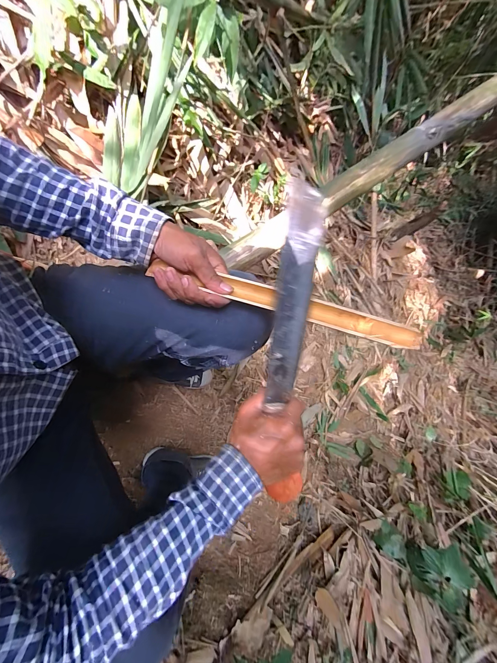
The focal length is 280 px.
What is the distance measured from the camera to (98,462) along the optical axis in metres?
0.381

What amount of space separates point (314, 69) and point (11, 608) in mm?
2110

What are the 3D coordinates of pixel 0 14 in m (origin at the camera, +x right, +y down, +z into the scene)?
(-0.496, -0.624, 0.577)

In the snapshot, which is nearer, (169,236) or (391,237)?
(169,236)

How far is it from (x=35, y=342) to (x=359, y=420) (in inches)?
55.69

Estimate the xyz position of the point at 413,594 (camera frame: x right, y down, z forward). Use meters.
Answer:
(0.506, 0.816, 0.836)

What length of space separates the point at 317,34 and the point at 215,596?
2199mm

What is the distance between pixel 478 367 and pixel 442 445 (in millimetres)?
1130

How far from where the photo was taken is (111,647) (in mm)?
209

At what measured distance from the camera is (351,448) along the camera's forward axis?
1.279 metres

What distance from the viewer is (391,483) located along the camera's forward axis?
45.52 inches

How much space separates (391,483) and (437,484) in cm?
43.9

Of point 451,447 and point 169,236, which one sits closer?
point 169,236

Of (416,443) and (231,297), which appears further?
(416,443)

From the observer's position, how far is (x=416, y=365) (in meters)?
2.049

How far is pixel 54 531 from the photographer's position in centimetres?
30.2

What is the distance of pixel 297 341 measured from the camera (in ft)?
1.105

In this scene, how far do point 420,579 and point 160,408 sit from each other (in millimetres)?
915

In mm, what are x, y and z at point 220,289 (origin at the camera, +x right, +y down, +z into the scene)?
(-35, -47, 338)

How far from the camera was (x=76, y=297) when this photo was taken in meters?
0.394

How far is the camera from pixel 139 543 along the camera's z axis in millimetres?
259

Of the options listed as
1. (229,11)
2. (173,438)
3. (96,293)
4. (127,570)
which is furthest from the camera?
(173,438)

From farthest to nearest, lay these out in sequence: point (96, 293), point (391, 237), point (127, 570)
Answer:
point (391, 237) → point (96, 293) → point (127, 570)
